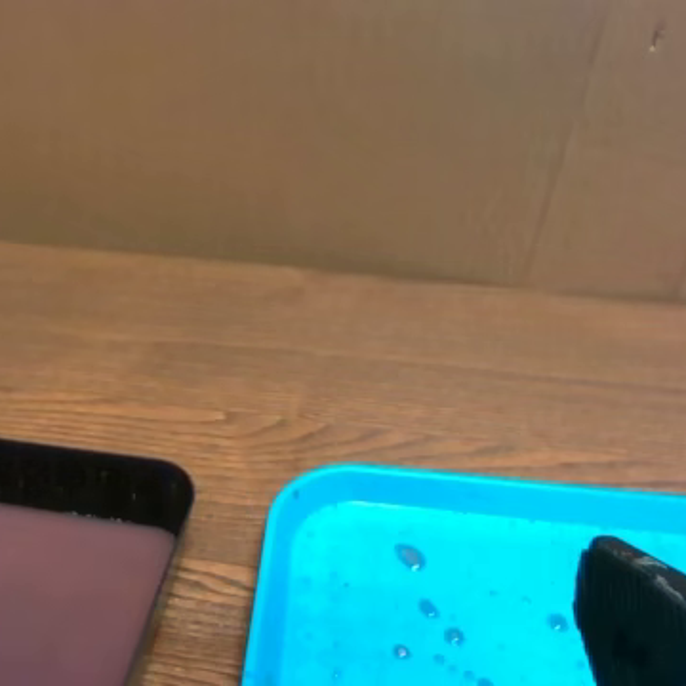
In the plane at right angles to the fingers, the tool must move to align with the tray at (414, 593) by 64mm right and 157mm down.
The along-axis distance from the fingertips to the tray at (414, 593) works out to 136mm.
